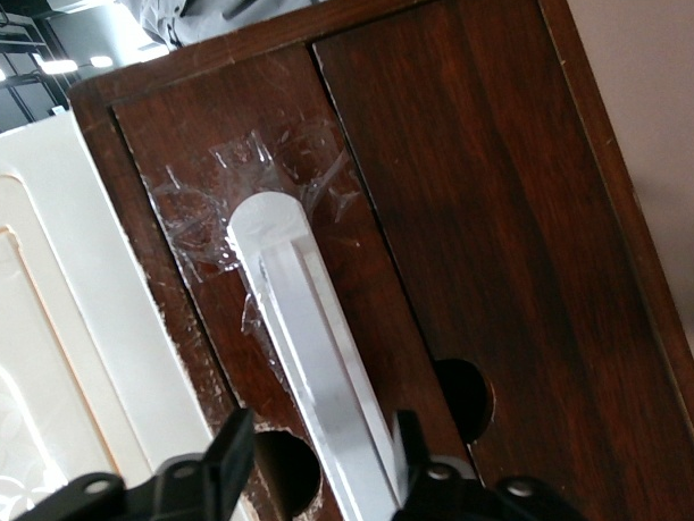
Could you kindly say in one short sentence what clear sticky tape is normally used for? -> It is used to stick or hold things together.
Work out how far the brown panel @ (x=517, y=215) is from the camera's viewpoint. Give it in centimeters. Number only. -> 19.5
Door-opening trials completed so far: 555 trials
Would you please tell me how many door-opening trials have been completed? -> 555 trials
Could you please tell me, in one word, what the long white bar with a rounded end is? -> Handle
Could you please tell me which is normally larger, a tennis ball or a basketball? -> A basketball is larger.
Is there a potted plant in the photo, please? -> No, there isn't.
